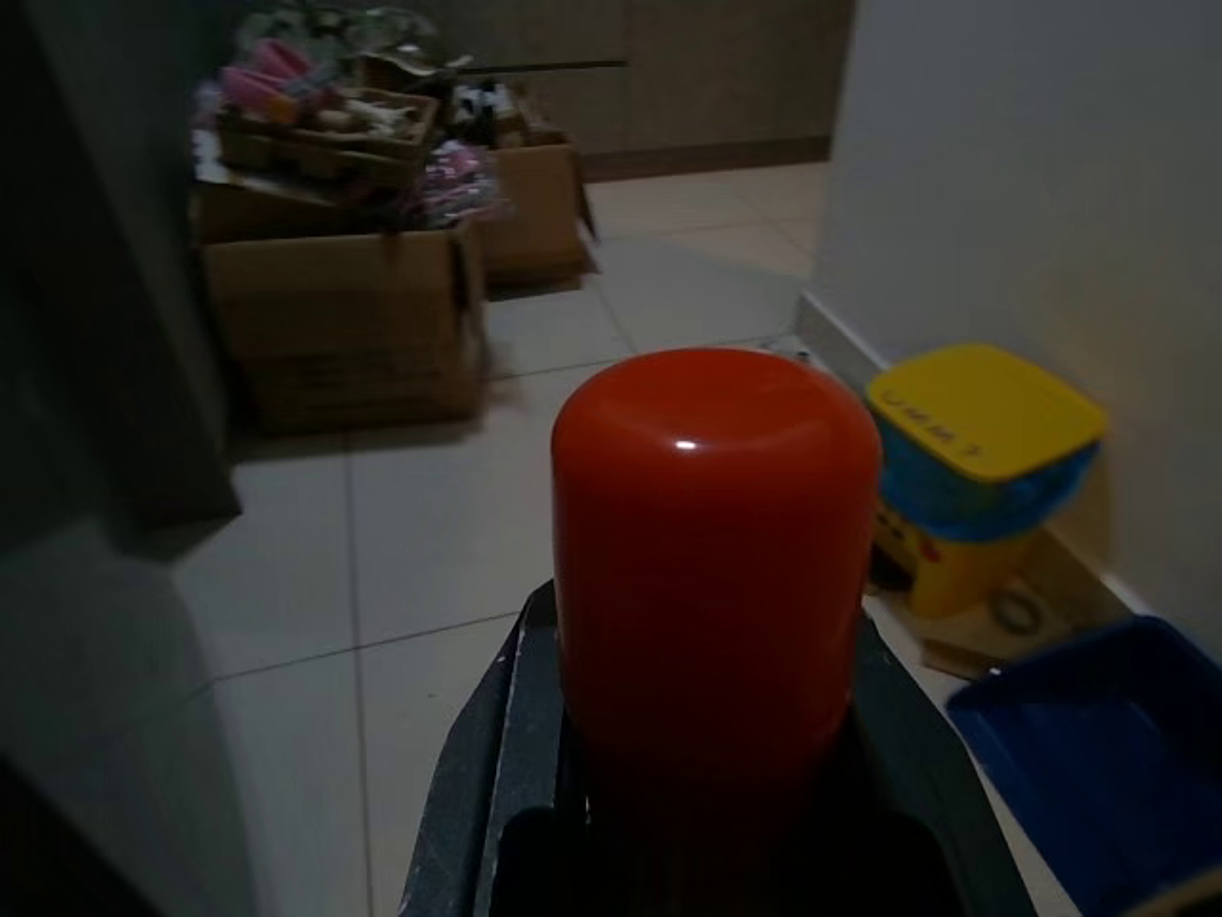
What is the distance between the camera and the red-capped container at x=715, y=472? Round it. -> Around 6 cm.
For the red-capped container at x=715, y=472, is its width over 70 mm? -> No.
